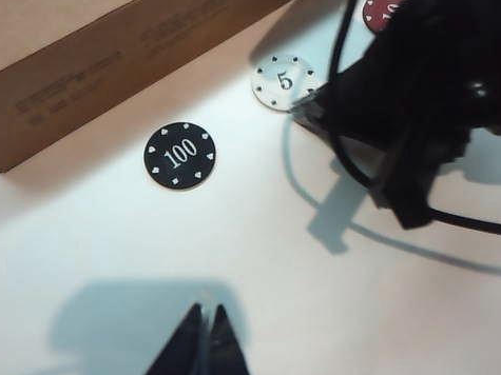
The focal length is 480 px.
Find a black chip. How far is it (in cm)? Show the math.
Position in the image: (181, 147)
Opposite edges: (145, 155), (214, 155)
Span in pixels = 214 − 145 = 69 px
Real span ≈ 3.7 cm
Depth = focal length × real span ÷ span in pixels = 480 × 3.7 ÷ 69 = 25.7 cm
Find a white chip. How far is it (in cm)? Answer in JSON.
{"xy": [282, 79], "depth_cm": 28.0}
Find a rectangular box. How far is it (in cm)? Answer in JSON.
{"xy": [29, 41], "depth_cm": 20.8}
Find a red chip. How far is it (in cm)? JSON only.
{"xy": [383, 2], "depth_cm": 30.4}
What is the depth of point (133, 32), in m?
0.235
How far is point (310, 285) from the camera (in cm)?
23.2
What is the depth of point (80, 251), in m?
0.237
